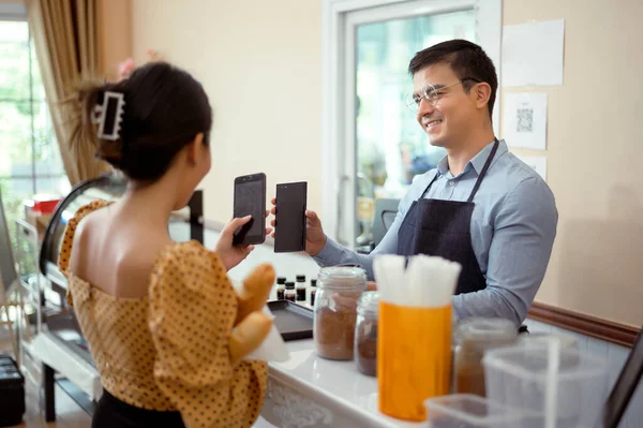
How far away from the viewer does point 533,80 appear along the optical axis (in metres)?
3.14

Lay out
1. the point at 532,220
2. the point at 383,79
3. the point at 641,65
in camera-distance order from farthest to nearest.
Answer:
1. the point at 383,79
2. the point at 641,65
3. the point at 532,220

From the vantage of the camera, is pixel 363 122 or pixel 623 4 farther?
pixel 363 122

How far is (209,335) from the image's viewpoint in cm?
154

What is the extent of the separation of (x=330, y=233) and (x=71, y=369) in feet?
4.93

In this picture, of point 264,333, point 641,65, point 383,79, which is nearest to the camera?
point 264,333

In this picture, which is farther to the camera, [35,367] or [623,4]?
[35,367]

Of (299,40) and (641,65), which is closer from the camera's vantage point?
(641,65)

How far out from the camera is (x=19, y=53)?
5.89 m

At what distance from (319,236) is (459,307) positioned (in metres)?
0.55

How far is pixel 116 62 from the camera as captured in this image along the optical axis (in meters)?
6.22

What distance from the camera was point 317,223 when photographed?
2416 millimetres

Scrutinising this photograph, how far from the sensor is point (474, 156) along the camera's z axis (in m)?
2.35

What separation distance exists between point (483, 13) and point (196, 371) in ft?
7.58

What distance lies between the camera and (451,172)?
2441mm

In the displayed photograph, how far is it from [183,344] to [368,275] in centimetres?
115

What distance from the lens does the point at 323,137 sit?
4410 mm

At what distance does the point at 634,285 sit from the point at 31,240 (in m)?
3.36

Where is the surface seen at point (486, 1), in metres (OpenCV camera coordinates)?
(0.68, -0.88, 3.31)

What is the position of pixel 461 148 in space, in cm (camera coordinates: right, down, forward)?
(41, -19, 237)

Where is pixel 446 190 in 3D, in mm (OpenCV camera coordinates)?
(380, -72, 2438)

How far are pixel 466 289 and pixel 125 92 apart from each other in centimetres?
109

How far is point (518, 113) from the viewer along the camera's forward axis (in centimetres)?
321
